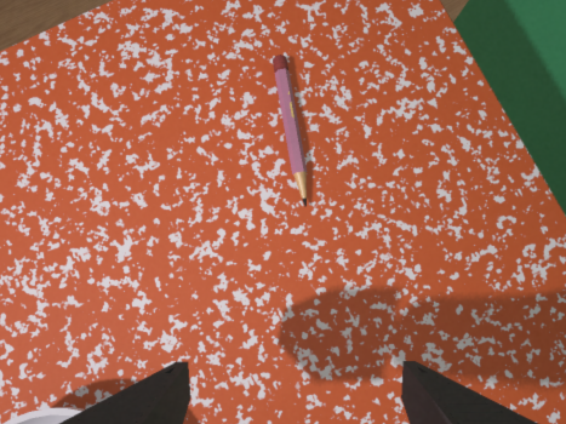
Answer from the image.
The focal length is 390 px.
Operator: What's the z-distance of the pencil located at (x=291, y=124) from the camera?
Robot: ~21.8 cm
Operator: Depth of the point at (x=339, y=173) from the viewer?
Robot: ~22.2 cm
Operator: What's the distance from my viewpoint to the point at (x=148, y=290)?
Robot: ~21.4 cm
Operator: Work out how far the point at (x=69, y=255) is from the camera's viewpoint.
Robot: ~21.7 cm
Operator: what is distance of the point at (x=1, y=40) to the camera
Robot: ~112.4 cm
Operator: Please determine how far apart the pencil located at (x=291, y=124) and the point at (x=148, y=290) are.
Robot: ~12.1 cm
Operator: Estimate the camera's range to the point at (x=346, y=80).
Robot: ~23.0 cm
